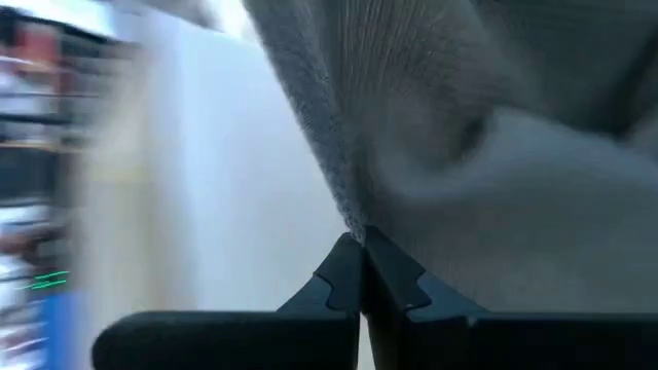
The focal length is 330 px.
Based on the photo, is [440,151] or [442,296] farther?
[440,151]

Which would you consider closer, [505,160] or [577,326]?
[577,326]

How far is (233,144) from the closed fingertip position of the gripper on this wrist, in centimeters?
14.2

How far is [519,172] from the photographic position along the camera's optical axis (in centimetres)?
9.7

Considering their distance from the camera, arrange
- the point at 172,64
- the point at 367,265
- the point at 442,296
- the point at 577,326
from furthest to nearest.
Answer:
the point at 172,64
the point at 367,265
the point at 442,296
the point at 577,326

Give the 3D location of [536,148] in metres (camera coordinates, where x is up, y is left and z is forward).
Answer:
(0.012, -0.061, 0.098)

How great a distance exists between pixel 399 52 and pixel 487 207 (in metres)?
0.053

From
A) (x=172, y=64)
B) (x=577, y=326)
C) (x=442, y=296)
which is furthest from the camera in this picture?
(x=172, y=64)

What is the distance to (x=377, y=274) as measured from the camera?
7.8 centimetres

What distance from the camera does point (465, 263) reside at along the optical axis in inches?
3.91

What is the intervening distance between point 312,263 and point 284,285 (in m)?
0.025

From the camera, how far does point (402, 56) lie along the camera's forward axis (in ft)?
0.327

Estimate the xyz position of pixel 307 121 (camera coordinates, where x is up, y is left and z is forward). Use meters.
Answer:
(0.020, 0.007, 0.100)

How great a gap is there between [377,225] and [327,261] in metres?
0.028

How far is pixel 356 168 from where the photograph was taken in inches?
4.01

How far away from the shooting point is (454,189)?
0.099m

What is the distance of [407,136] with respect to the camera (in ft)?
0.336

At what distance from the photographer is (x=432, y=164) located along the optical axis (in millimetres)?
102

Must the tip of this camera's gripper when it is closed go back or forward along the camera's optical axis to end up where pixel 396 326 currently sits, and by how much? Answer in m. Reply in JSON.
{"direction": "back", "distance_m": 0.044}

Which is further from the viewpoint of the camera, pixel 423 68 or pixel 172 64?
pixel 172 64

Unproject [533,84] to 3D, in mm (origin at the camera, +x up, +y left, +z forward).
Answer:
(33, -65, 106)

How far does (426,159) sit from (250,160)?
5.76 inches

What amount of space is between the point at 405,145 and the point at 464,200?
0.079 ft

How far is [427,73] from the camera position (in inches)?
3.99

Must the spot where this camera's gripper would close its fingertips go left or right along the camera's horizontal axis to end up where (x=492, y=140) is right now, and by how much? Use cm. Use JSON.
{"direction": "right", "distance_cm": 3.9}

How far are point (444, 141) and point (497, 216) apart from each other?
0.027 metres

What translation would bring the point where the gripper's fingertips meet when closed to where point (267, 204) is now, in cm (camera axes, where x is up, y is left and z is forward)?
(0.9, 5.2, 11.0)
